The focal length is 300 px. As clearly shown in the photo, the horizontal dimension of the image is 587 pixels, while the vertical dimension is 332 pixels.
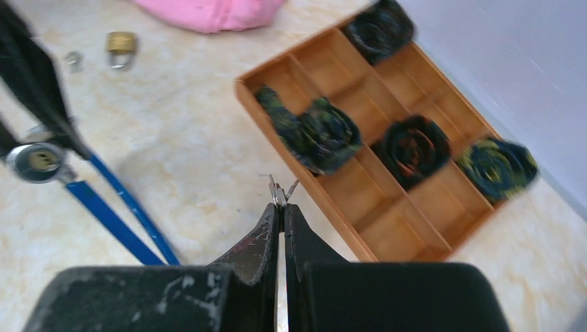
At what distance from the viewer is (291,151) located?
0.37 metres

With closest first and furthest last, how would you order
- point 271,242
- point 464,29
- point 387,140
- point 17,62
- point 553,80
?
point 271,242 < point 17,62 < point 387,140 < point 553,80 < point 464,29

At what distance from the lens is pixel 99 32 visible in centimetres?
44.7

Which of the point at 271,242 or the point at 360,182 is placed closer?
the point at 271,242

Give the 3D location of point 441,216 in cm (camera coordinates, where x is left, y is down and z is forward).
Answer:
(-21.1, 6.8, 42.3)

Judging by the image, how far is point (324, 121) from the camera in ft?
1.19

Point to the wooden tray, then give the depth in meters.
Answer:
(346, 230), 0.367 meters

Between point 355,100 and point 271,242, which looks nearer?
point 271,242

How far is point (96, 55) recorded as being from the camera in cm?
43.6

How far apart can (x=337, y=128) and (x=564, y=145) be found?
0.35 m

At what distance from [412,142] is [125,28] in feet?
1.50

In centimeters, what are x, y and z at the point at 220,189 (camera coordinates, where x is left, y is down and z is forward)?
(9.8, 2.8, 40.2)

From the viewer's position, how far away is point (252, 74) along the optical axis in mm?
402

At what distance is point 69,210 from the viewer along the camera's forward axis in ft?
1.23

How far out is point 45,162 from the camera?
0.17 m

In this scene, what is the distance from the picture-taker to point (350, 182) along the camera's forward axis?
422mm

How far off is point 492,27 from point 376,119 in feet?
0.67

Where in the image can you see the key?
(279, 189)

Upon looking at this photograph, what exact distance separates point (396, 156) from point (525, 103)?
24.9 cm
